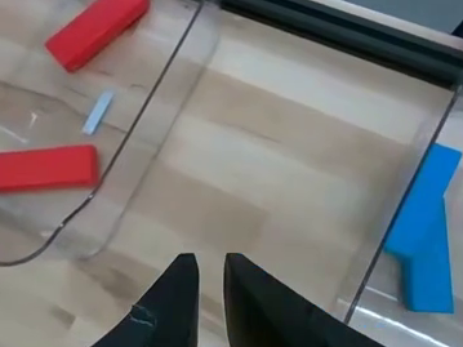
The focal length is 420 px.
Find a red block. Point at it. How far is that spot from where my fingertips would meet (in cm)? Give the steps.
Where the fingertips would meet: pixel (218, 274), depth ≈ 10.9 cm
Red block: pixel (116, 10), depth ≈ 33.9 cm
Ahead = object depth - fingertip depth = 33.9 - 10.9 = 23.0 cm
Right of the fingertips ≈ -6.0 cm
Down from the fingertips ≈ -17.4 cm
Distance = √(ahead² + right² + down²) = √(23.0² + (-6.0)² + (-17.4)²) = 29.5 cm
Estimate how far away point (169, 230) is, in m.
0.313
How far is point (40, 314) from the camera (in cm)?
31.4
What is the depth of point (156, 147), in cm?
32.8
